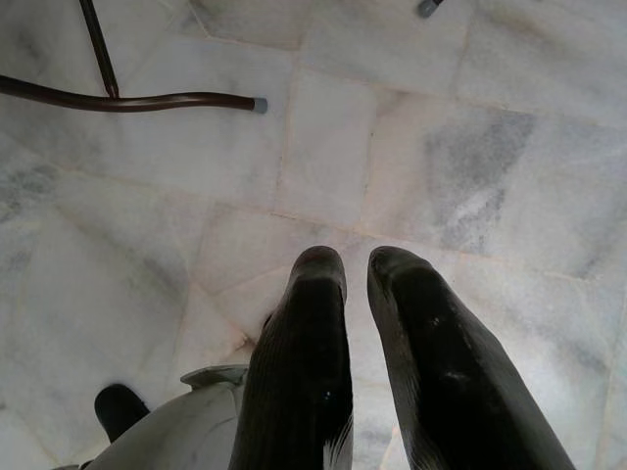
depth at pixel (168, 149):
718 mm
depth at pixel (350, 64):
705 mm
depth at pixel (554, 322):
625 mm
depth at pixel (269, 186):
687 mm
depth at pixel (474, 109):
675 mm
